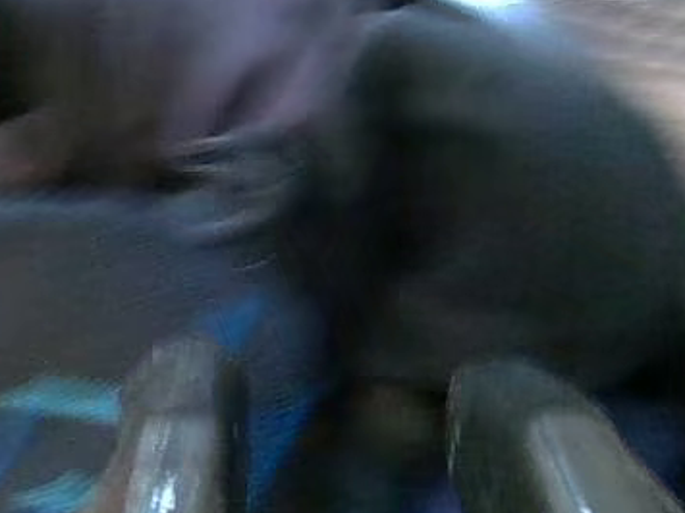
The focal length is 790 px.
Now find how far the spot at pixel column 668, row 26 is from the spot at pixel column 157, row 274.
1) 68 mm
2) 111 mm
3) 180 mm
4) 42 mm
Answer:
3)
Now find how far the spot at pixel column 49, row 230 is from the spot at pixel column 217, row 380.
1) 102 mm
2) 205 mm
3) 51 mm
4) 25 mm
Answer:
1)
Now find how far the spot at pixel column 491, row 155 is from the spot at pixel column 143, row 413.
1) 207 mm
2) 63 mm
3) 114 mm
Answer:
3)
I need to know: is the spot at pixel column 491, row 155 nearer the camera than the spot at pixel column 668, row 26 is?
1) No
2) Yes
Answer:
2)
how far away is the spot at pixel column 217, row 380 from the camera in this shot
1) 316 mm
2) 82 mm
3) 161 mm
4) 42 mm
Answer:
2)
